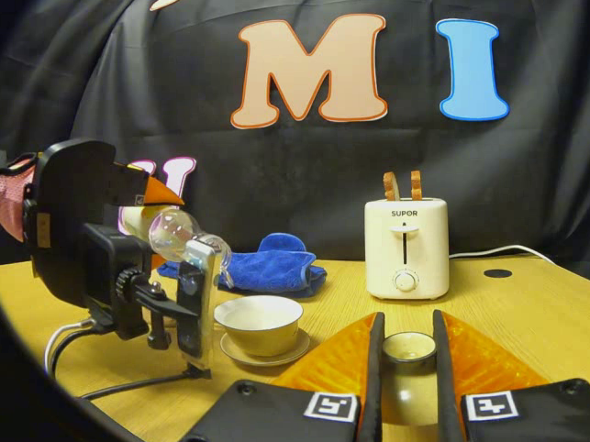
Note to self: check how much farther the spot at pixel (224, 149) is from the camera than the spot at pixel (473, 49).
=> 24.5 centimeters
Estimate the distance that separates the spot at pixel (473, 49) and the spot at pixel (249, 106).
=> 57.5 centimeters
Estimate the camera's range to the spot at pixel (560, 183).
=> 44.3 centimeters
closest to cam between the spot at pixel (249, 106) and the spot at pixel (498, 321)?
=> The spot at pixel (498, 321)
